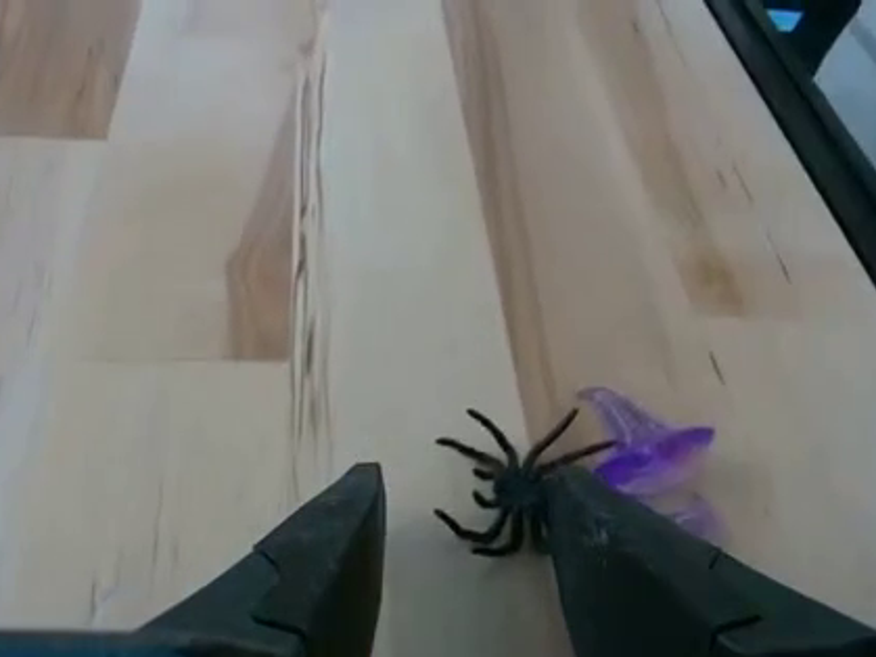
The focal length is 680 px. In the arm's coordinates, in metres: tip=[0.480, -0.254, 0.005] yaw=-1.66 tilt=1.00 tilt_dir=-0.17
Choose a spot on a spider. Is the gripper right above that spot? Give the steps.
Spider: pixel (517, 473)
Spot straight below the gripper: (468, 515)
Gap right in the picture ≈ 0.009 m
Gap up in the picture ≈ 0.009 m
Picture right, in the arm's axes = (cos(yaw), sin(yaw)) = (cos(-1.66), sin(-1.66)) = (-0.089, -0.996)
Picture up, in the arm's axes = (-sin(yaw), cos(yaw)) = (0.996, -0.089)
Move = gap right · picture right + gap up · picture up = 0.009 · (-0.089, -0.996) + 0.009 · (0.996, -0.089) = (0.008, -0.010) m
Goal = tip + move = (0.480, -0.254) + (0.008, -0.010) = (0.488, -0.264) m
Distance to move = √(0.008² + (-0.010)²) = 0.013 m
Lined up (within 0.02 m)? 0.013 < 0.02, so yes
